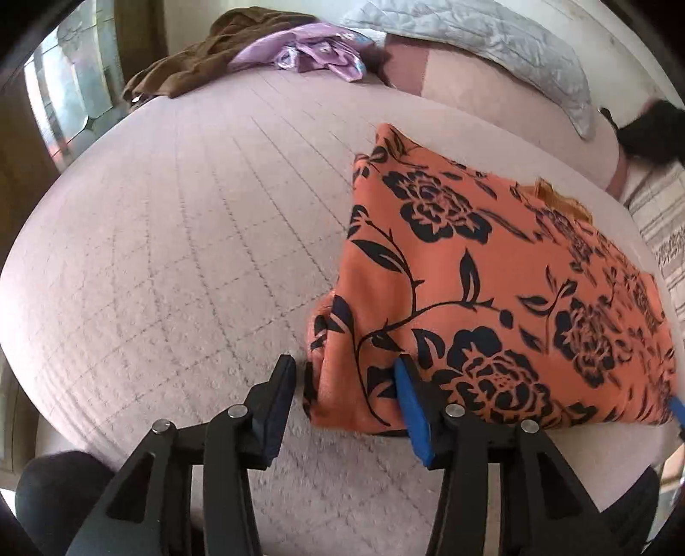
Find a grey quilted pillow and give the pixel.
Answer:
(483, 34)

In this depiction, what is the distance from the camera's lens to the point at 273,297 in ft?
0.482

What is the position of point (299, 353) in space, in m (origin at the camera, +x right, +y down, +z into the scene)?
(-0.022, 0.031, 0.132)

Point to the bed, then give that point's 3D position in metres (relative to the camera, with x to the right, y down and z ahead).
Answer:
(171, 239), at (-0.125, -0.040, 0.161)

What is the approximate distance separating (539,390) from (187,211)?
0.881 ft

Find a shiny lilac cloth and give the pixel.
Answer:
(308, 56)

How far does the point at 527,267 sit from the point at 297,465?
18.4 centimetres

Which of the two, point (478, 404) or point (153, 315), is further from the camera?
point (153, 315)

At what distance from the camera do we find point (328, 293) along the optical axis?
152 mm

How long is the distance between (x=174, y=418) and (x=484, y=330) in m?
0.173

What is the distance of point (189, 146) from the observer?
23.4 centimetres

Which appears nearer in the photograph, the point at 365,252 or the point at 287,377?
the point at 287,377

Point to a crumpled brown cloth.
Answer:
(192, 64)

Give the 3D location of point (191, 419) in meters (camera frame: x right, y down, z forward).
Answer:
(-0.077, 0.065, 0.108)

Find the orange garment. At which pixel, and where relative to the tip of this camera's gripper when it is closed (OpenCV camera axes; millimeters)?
[492,299], offset (87, -31, 4)

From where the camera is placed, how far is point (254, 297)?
0.146 metres

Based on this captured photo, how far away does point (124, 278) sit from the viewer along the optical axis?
141 millimetres

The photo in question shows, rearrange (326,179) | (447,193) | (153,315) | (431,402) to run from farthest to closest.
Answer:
(326,179) → (447,193) → (153,315) → (431,402)

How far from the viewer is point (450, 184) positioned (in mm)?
184

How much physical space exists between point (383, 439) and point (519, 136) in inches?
27.71

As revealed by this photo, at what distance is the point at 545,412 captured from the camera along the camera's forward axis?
9.8 centimetres

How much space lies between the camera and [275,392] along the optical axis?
0.286 ft
